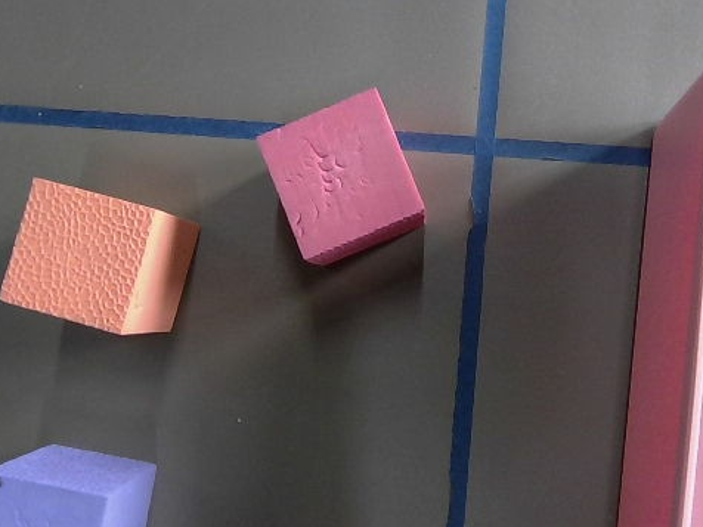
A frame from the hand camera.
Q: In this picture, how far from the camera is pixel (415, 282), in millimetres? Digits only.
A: 363
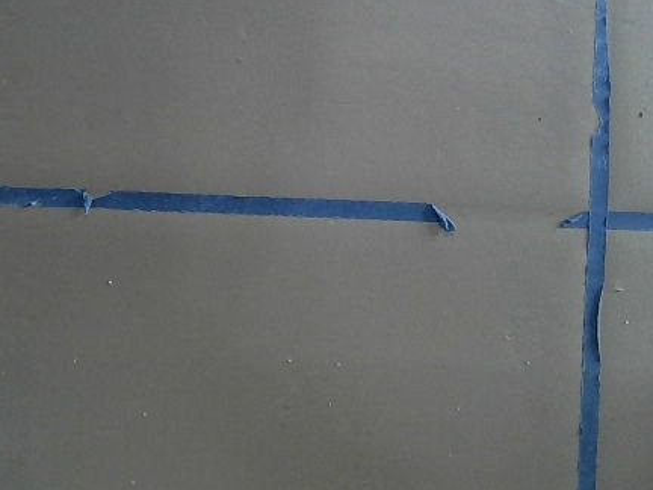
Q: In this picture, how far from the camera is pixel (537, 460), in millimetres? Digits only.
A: 374
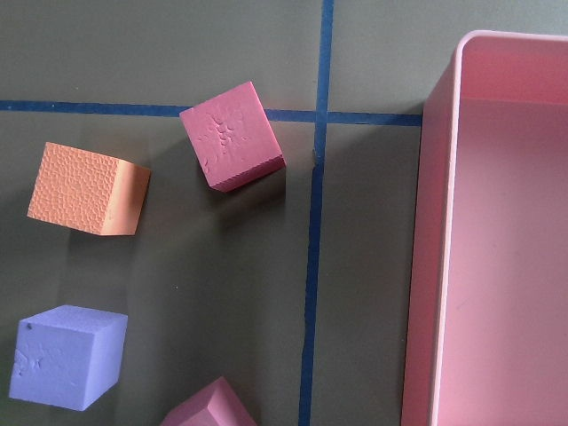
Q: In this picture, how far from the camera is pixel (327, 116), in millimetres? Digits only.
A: 362
